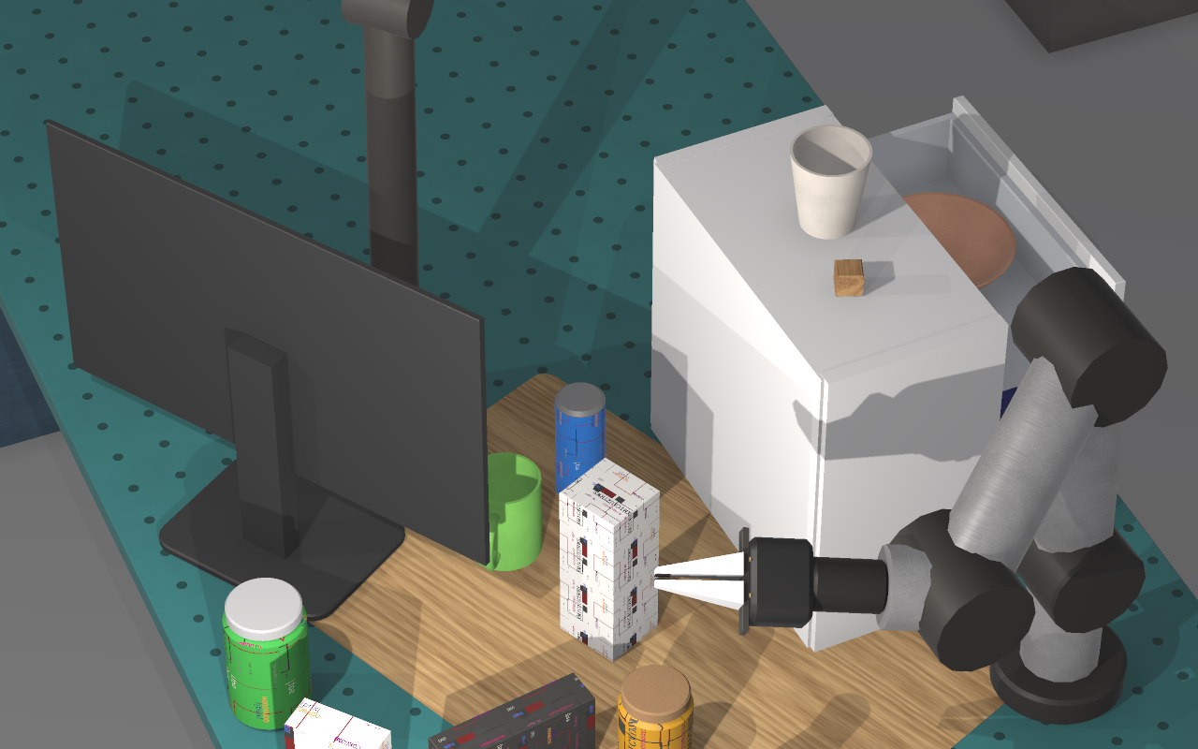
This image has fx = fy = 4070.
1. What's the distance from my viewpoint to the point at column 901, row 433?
roughly 4.00 m
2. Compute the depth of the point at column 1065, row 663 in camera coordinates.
roughly 4.06 m
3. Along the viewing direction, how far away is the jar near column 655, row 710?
roughly 3.96 m
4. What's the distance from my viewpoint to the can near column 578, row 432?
roughly 4.24 m
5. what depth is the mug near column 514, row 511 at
roughly 4.18 m
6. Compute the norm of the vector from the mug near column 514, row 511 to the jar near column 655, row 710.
roughly 0.32 m
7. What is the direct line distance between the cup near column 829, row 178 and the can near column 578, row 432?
roughly 0.43 m
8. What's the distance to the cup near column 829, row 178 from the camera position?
roughly 3.99 m
